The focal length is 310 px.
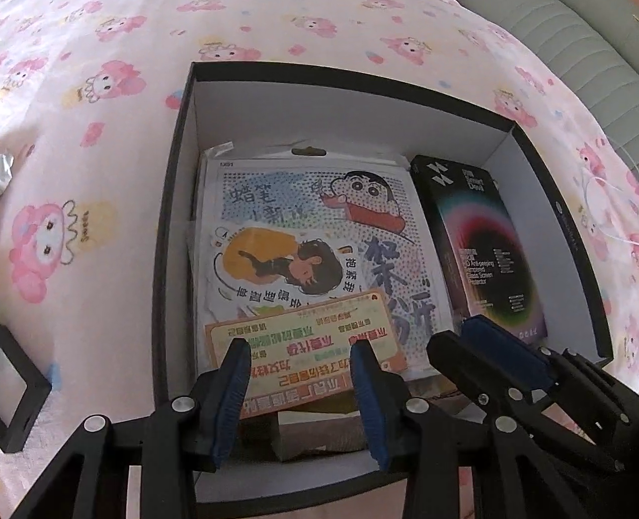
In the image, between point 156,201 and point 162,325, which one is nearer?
point 162,325

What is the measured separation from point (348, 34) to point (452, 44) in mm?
192

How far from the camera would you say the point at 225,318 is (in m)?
0.164

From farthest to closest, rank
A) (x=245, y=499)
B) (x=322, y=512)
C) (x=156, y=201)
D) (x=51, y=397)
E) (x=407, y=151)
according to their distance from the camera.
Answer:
(x=407, y=151)
(x=156, y=201)
(x=322, y=512)
(x=51, y=397)
(x=245, y=499)

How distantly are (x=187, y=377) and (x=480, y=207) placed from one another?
0.271 meters

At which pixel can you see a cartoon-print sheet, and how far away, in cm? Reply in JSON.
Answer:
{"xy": [300, 194], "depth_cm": 21.3}

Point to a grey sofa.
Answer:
[574, 36]

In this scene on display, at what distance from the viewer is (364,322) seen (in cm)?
18.0

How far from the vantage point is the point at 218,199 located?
19.9 centimetres

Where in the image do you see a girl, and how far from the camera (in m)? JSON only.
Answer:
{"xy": [280, 264], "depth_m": 0.187}

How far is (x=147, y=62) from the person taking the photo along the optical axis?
264 millimetres

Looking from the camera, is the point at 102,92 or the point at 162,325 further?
the point at 102,92

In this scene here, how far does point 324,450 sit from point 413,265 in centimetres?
13.4

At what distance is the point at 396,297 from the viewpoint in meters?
0.196

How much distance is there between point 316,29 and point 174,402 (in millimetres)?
528

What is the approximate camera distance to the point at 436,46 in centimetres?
40.5

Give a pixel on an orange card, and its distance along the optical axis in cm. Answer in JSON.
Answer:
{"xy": [305, 343], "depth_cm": 16.8}

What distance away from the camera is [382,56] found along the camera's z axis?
0.389m

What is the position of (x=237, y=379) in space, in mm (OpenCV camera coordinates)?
(-27, 39, 93)

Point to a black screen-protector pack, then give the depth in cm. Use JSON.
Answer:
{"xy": [479, 244], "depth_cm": 23.5}

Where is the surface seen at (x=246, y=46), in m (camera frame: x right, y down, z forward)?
(-0.092, -0.286, 0.328)

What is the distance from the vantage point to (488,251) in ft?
0.772
